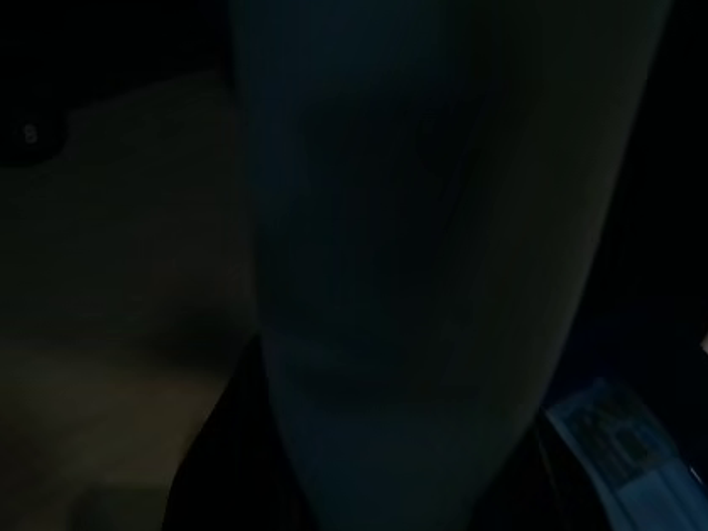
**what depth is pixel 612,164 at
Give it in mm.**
63 millimetres

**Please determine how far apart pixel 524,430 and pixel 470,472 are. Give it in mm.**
7 millimetres

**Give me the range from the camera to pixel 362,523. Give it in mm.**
69 millimetres

